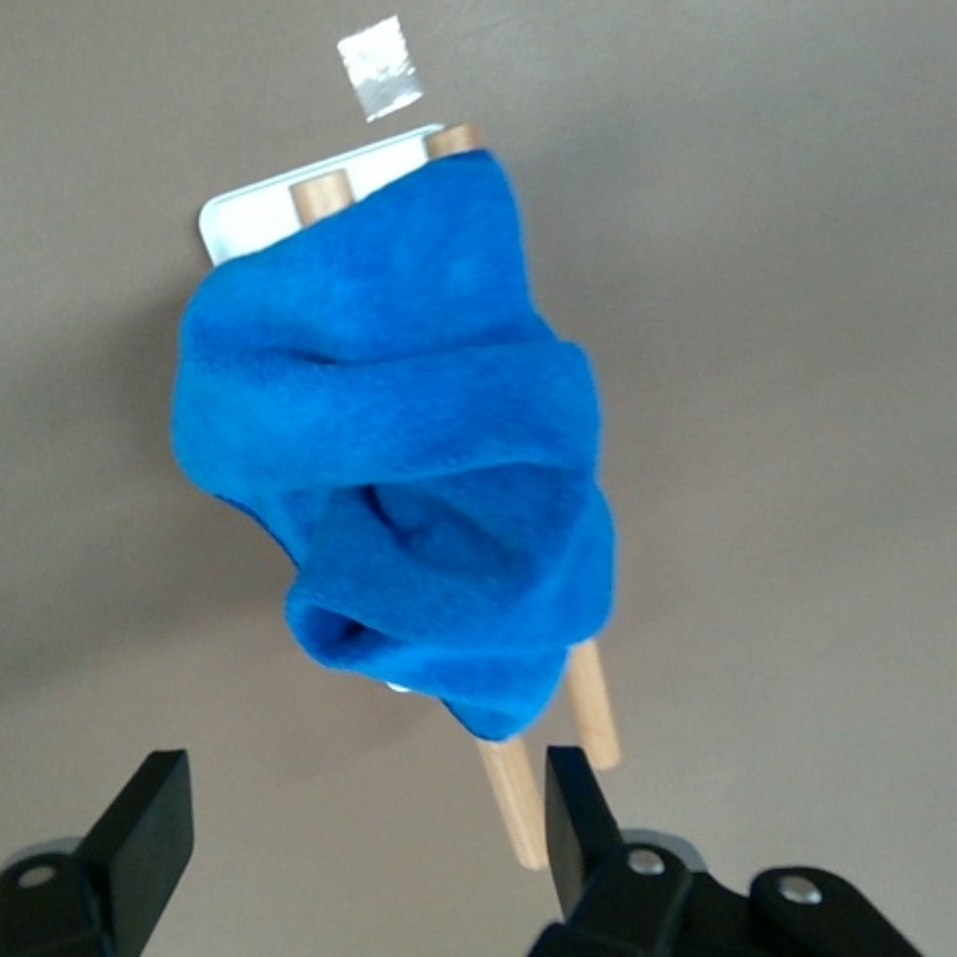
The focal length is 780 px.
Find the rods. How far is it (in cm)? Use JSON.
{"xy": [517, 795], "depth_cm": 26.1}
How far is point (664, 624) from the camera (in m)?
0.417
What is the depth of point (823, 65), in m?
0.334
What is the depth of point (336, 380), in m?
0.189
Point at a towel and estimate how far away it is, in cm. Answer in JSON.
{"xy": [393, 457], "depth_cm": 19.1}
